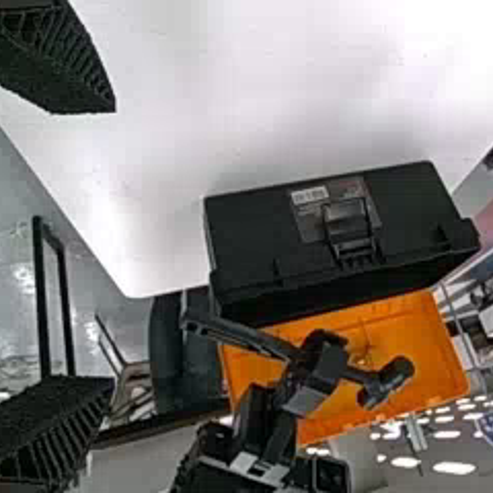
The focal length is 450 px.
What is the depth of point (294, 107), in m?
0.455
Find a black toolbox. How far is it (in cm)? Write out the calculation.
Pixel: (339, 241)
Edge pixels: (211, 265), (470, 222)
Apparent size = √((470 − 211)² + (265 − 222)²) = 263 px
Real size ≈ 34.0 cm
Distance from the camera = focal length × real size ÷ apparent size = 450 × 34.0 ÷ 263 = 58.2 cm
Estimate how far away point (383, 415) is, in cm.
65.0
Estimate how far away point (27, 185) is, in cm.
168.1
